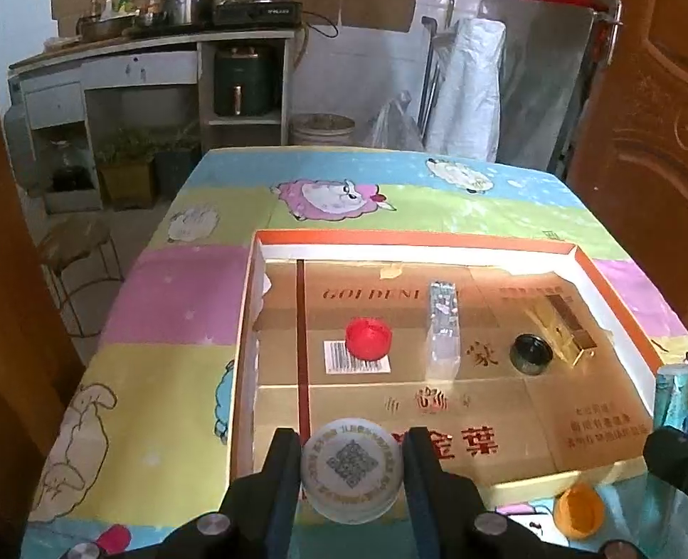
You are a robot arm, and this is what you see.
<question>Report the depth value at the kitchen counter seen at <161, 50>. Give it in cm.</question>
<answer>136.1 centimeters</answer>
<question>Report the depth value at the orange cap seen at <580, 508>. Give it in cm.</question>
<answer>19.1 centimeters</answer>
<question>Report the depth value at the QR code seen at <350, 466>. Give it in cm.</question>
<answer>11.1 centimeters</answer>
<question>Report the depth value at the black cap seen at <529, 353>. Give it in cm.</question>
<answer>27.9 centimeters</answer>
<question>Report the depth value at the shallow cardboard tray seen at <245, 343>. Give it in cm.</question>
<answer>26.2 centimeters</answer>
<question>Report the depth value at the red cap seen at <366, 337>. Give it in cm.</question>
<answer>28.0 centimeters</answer>
